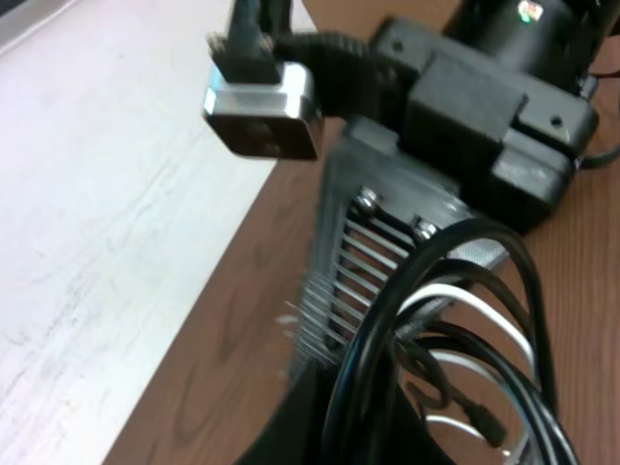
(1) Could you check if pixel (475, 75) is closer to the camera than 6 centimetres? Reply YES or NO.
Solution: NO
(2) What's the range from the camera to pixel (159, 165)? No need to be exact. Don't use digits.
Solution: fifty-nine centimetres
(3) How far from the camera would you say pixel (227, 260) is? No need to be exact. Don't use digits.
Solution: sixty-six centimetres
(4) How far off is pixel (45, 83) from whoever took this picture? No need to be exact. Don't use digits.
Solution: forty-eight centimetres
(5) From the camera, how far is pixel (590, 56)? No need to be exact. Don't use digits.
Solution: fourteen centimetres
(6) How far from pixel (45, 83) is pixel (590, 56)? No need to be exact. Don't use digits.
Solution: fifty-three centimetres
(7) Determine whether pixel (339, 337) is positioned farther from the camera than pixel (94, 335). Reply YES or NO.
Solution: NO
